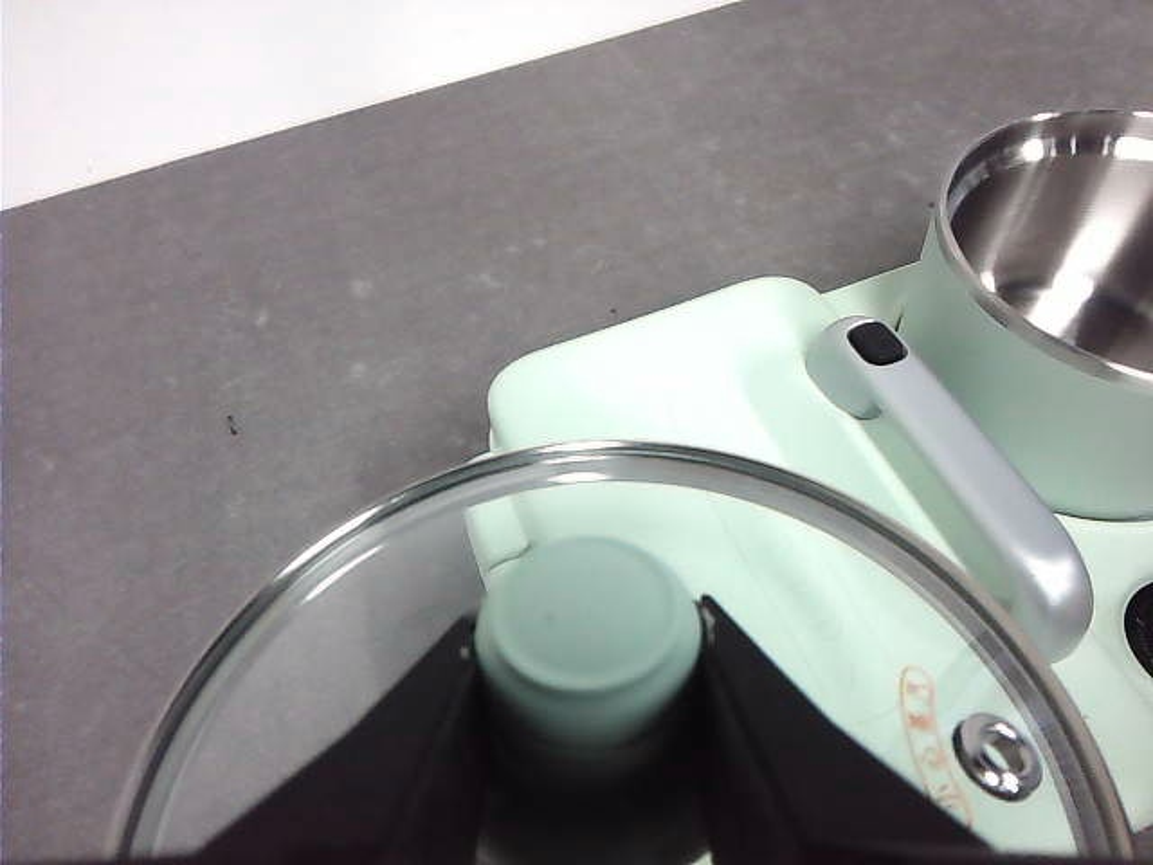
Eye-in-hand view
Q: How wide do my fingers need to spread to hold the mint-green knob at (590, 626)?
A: My estimate is 2.8 cm.
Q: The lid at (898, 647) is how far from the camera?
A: It's about 15.3 cm away.
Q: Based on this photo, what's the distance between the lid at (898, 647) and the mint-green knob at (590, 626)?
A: 7.7 cm or so.
